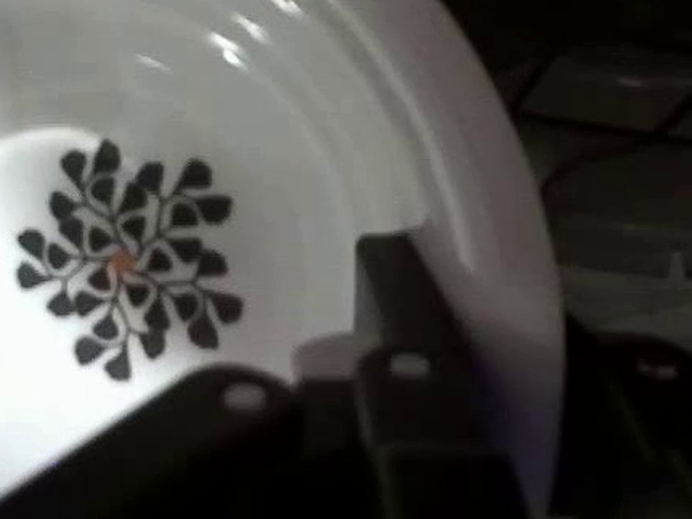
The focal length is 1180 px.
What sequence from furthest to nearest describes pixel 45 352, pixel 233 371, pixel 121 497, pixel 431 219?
pixel 45 352
pixel 431 219
pixel 233 371
pixel 121 497

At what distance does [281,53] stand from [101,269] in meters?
0.06

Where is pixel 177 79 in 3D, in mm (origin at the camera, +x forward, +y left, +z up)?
(178, 26, 28)

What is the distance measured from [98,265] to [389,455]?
0.335ft

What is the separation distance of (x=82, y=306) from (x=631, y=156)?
0.16 m

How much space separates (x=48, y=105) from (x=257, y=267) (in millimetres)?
43

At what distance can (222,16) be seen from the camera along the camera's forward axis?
0.16m

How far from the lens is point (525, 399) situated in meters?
0.14

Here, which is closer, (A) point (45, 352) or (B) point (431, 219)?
(B) point (431, 219)

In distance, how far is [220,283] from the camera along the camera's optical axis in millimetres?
194

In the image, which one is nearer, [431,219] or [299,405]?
[299,405]

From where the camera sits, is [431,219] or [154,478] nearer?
[154,478]

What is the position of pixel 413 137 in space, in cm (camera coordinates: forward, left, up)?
(14.5, -0.8, 1.5)

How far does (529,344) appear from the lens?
0.14m

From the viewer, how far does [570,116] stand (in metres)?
0.29

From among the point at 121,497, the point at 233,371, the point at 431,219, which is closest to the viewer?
the point at 121,497

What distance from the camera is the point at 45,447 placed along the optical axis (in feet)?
0.65

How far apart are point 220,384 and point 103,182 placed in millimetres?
82

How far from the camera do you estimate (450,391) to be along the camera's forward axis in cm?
12.3

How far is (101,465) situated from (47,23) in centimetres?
8.8

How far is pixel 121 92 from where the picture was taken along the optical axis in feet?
0.60

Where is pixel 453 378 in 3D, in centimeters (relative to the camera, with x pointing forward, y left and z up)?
(12.7, -1.1, -1.2)

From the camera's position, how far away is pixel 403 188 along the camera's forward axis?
0.16 m
